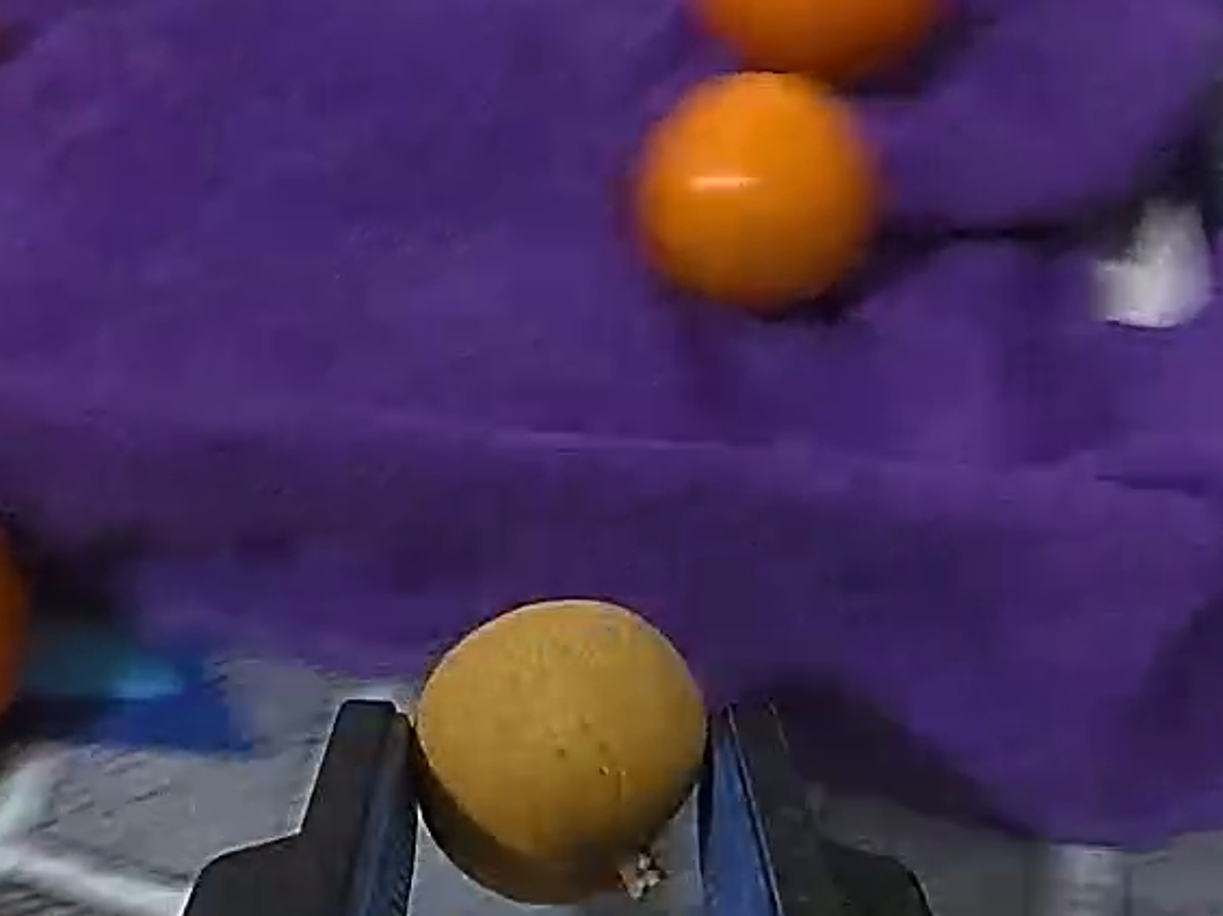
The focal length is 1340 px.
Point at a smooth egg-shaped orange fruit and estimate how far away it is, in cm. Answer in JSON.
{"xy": [752, 195], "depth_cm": 18.2}
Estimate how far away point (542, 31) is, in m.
0.260
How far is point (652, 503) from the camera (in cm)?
13.5
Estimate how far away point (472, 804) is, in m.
0.110
